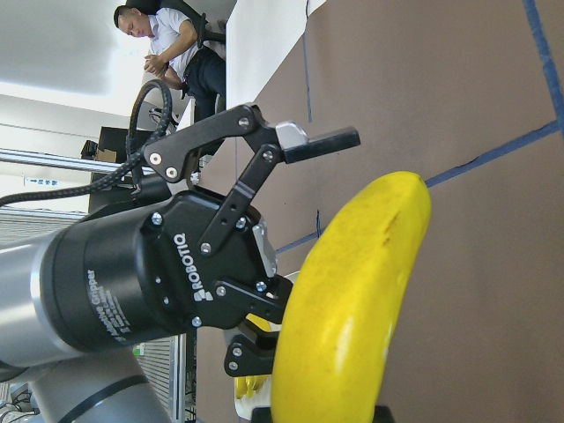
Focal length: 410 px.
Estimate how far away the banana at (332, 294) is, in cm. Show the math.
True span ≈ 3.7 cm
Opposite edges: (295, 284), (398, 313)
Span in the image = √((398 − 295)² + (313 − 284)²) = 107 px
Depth = focal length × true span / span in the image = 410 × 3.7 / 107 = 14.2 cm
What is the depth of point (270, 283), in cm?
23.8
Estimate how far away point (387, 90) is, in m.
0.543
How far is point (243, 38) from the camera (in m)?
1.463
